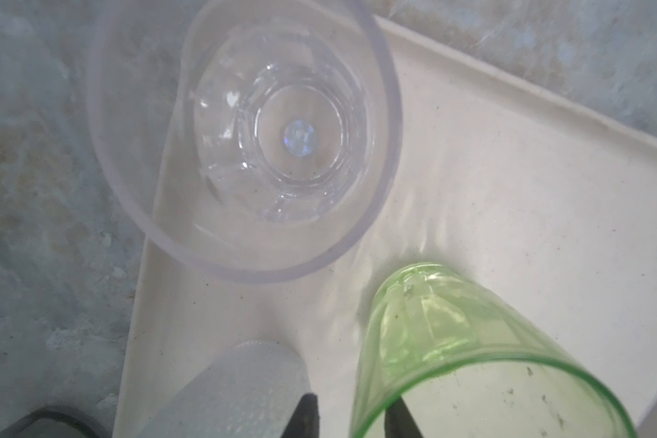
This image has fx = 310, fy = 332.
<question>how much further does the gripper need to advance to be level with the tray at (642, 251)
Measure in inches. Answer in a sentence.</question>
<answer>Ignoring sideways offset, the tray at (642, 251) is ahead of the fingertips along the gripper's pointing direction by 2.3 in.</answer>
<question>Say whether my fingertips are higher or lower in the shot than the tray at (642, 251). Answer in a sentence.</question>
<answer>In the shot, the fingertips appear lower than the tray at (642, 251).</answer>
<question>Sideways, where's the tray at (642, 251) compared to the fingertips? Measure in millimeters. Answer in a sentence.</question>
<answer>In the left-right direction, the tray at (642, 251) is displaced from the claw by 130 mm right.</answer>
